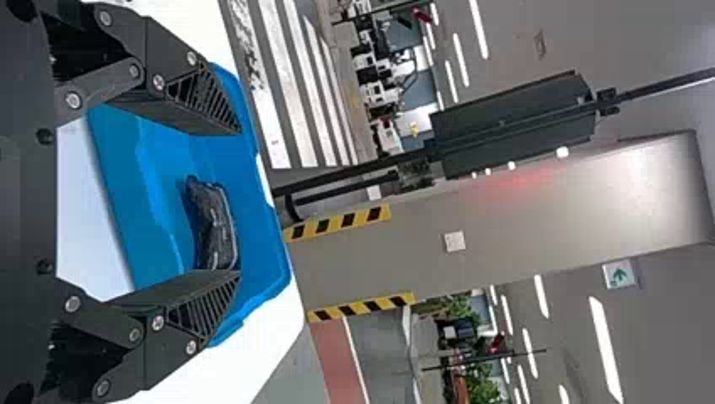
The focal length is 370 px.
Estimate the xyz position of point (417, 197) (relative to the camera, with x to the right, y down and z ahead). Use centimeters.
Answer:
(36.9, -1.7, 250.5)

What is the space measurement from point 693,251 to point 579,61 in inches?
74.46

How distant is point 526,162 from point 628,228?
124.89 inches

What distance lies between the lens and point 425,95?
1078.3cm

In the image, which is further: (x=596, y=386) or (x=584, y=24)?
(x=596, y=386)

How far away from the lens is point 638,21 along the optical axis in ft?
8.061

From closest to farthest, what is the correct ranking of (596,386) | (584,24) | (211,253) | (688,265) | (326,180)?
(211,253) < (326,180) < (688,265) < (584,24) < (596,386)

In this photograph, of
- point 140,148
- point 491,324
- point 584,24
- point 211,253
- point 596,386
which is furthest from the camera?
point 491,324

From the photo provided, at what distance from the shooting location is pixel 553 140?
172.3 cm

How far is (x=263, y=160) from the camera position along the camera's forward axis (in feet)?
8.586

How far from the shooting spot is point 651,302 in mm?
3131

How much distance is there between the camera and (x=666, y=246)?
7.505 ft

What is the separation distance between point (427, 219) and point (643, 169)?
1.367 meters

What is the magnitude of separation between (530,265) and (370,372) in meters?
2.354

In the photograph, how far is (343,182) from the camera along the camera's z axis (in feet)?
17.113

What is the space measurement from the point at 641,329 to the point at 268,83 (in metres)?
4.062

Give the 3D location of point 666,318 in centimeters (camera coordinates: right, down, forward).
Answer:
(247.5, 97.0, 296.0)

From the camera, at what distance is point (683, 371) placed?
290.8 centimetres

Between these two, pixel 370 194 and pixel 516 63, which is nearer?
pixel 516 63

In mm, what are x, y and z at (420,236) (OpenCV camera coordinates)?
(394, 249, 2515)

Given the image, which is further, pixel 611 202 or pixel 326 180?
pixel 611 202

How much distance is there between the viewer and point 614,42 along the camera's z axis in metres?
2.768

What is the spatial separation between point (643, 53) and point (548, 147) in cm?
146.5
